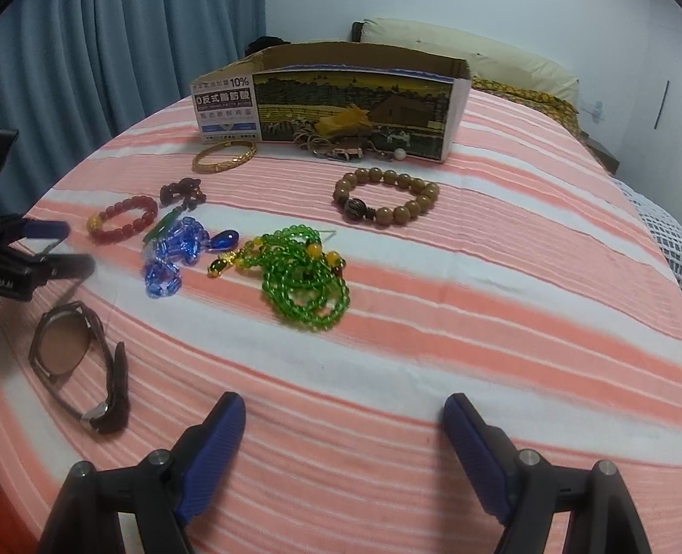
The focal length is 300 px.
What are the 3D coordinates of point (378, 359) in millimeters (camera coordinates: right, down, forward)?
(17, 36, 129)

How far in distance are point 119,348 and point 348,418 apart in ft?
0.380

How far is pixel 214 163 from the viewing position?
0.271 meters

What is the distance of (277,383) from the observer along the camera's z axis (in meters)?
0.121

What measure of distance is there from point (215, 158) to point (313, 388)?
26.2 cm

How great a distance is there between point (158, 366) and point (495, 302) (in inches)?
7.10

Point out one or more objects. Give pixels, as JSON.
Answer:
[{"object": "brown wooden bead bracelet", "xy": [388, 194]}, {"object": "wristwatch", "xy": [79, 356]}]

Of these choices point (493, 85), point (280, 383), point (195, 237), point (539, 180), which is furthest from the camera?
point (493, 85)

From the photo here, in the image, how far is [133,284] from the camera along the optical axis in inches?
6.39

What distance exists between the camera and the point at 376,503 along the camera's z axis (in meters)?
0.087

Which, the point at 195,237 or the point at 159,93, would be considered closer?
the point at 195,237

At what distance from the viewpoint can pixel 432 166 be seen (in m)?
0.258

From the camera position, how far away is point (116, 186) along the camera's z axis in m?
0.266

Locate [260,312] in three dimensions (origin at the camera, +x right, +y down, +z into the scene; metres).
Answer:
(-0.041, 0.017, 0.147)

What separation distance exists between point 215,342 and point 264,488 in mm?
73

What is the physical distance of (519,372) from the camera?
0.122 meters

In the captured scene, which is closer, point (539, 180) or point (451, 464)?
point (451, 464)

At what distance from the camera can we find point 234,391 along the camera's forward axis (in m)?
0.118
